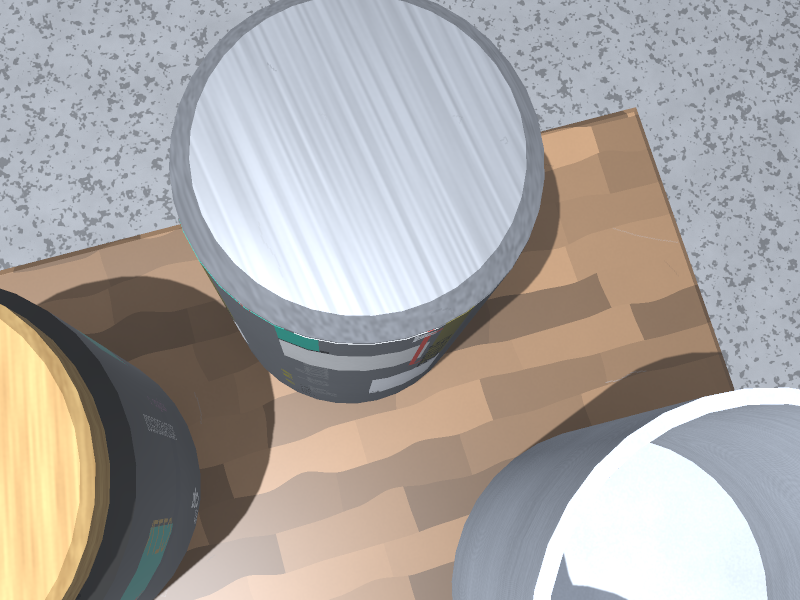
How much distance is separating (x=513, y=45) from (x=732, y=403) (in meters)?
1.175

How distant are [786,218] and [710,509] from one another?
3.568ft

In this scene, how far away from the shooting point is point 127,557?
0.183 meters

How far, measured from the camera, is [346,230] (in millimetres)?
166

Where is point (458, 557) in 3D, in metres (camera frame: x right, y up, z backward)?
(0.016, -0.070, -0.268)

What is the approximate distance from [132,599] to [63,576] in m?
0.060

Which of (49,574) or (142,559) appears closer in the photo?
(49,574)

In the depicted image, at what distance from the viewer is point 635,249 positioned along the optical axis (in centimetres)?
29.7

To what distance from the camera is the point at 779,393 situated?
177 mm

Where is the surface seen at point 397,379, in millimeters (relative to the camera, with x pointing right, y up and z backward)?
(-1, -19, -236)

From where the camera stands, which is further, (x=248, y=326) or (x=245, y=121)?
(x=248, y=326)

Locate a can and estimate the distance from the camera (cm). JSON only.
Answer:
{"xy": [355, 186], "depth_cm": 16.7}

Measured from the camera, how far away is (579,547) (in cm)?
27.4

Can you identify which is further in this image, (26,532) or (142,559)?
(142,559)

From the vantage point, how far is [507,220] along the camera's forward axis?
0.551ft

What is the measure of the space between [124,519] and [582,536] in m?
0.142

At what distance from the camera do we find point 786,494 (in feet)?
0.801

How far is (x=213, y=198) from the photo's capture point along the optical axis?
165 mm
